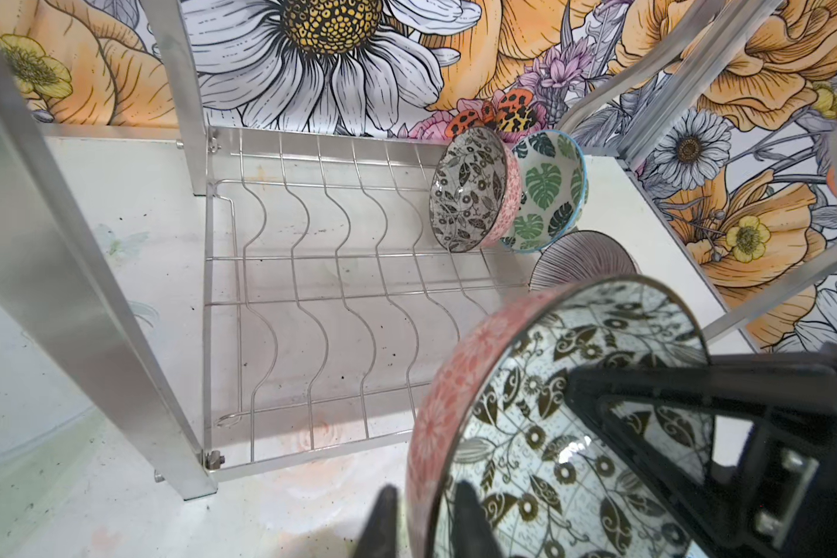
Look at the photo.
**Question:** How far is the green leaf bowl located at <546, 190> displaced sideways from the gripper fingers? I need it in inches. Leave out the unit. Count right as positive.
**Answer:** +5.7

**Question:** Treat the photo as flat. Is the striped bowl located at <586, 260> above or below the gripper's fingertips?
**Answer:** above

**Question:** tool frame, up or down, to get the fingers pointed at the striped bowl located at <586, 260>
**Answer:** down

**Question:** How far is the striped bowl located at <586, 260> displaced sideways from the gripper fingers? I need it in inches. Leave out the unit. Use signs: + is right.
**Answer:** +6.1

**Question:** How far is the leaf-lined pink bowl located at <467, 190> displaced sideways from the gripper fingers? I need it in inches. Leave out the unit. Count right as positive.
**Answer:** +2.0

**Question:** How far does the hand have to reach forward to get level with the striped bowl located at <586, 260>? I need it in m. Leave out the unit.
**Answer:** 0.283

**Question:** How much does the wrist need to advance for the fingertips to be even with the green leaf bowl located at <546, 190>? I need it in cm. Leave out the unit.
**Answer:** 39.3

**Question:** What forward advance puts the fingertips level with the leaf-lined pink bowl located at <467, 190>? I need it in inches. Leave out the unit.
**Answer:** 15.0

